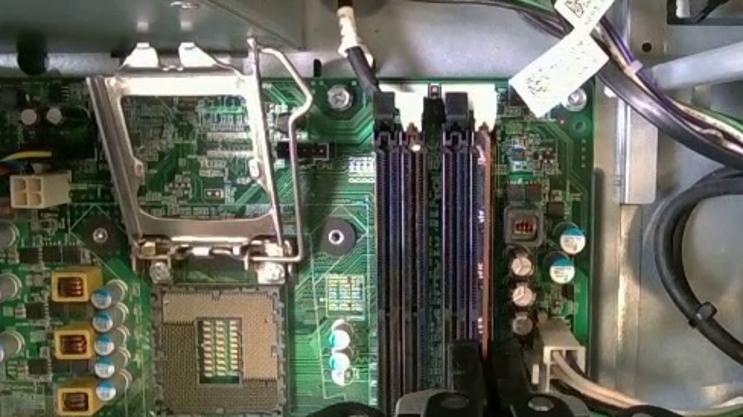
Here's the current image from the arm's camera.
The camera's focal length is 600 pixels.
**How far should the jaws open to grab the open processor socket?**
Approx. 1.6 in

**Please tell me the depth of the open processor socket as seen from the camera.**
Approx. 7.6 in

